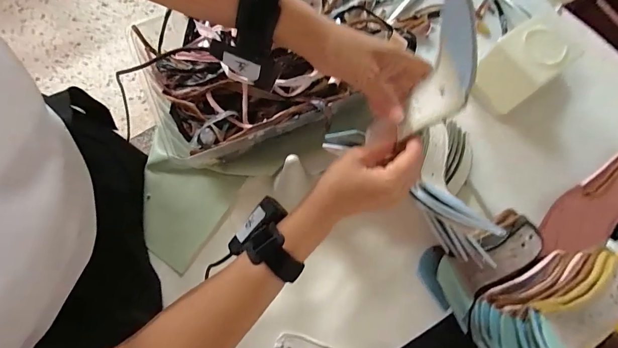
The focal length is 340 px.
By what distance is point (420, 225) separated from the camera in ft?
1.83

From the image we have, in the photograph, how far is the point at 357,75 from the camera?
12.94 inches

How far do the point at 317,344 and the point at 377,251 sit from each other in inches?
6.69

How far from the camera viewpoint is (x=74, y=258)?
0.914 feet

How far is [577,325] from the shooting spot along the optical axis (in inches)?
17.19

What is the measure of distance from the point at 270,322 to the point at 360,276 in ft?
0.52

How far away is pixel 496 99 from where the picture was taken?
603 millimetres

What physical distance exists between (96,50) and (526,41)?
153.4 cm

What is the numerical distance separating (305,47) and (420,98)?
12.2 cm

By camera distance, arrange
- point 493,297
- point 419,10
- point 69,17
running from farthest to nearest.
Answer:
point 69,17 → point 419,10 → point 493,297

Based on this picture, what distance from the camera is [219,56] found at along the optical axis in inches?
13.63

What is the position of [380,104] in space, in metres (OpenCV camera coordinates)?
(0.071, -0.070, 0.344)

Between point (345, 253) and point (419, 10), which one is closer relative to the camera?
point (345, 253)

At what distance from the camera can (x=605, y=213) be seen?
56.7 cm

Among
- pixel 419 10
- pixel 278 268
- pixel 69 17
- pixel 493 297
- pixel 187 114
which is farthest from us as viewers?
pixel 69 17

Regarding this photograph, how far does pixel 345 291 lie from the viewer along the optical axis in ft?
1.78

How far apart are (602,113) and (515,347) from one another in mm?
469

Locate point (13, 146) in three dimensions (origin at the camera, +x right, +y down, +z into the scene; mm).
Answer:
(-176, -17, 205)

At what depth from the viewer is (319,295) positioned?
0.54m

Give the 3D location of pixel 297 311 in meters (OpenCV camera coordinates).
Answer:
(-0.018, 0.208, 0.521)

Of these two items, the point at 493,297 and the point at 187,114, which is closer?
the point at 493,297

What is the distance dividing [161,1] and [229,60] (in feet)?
0.26

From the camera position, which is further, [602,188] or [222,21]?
[602,188]
